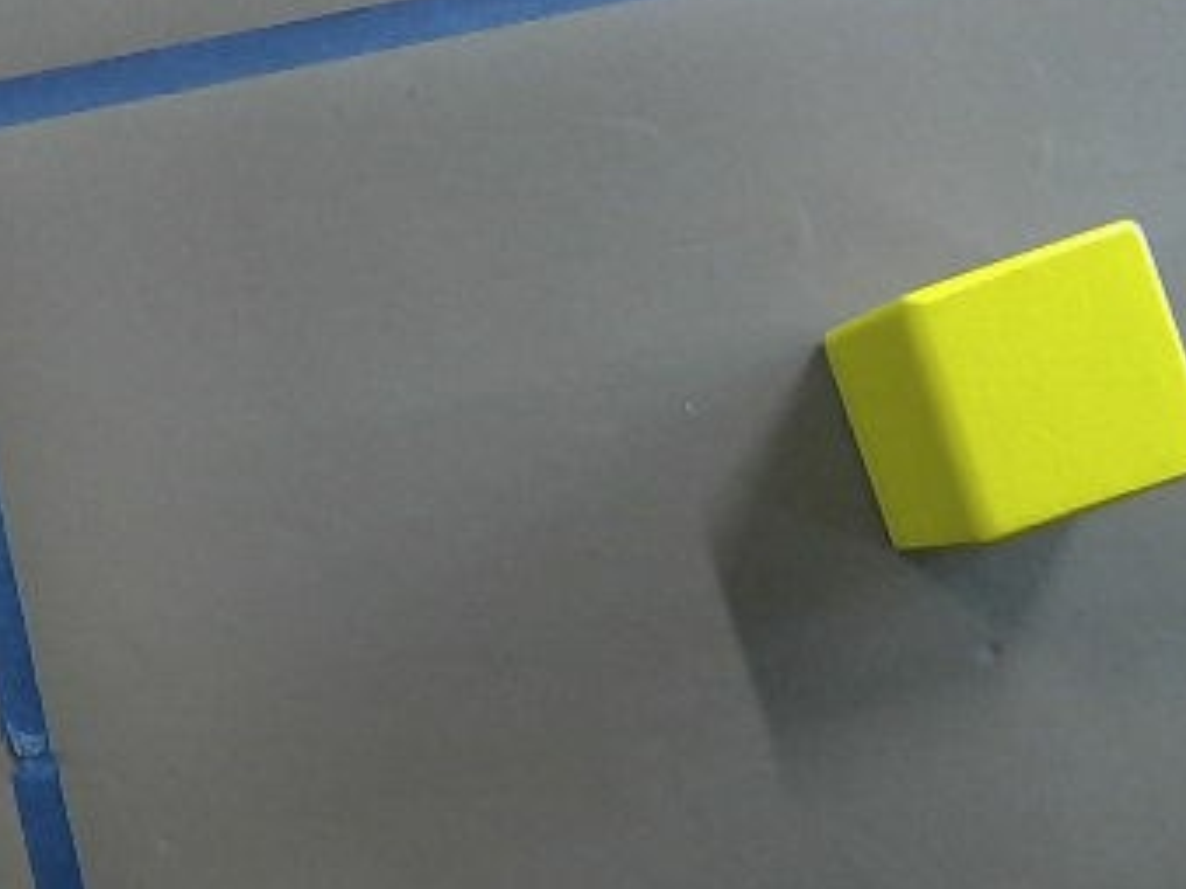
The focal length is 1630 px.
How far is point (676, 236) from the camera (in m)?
0.35
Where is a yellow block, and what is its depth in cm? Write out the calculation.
Location: (1019, 393)
Opposite edges: (862, 447), (1177, 339)
Size in pixels = √((1177 - 862)² + (447 - 339)²) = 333 px
True size ≈ 6.2 cm
Depth = focal length × true size / size in pixels = 1630 × 6.2 / 333 = 30.3 cm
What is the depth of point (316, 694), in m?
0.34
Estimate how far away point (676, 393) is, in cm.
34.8
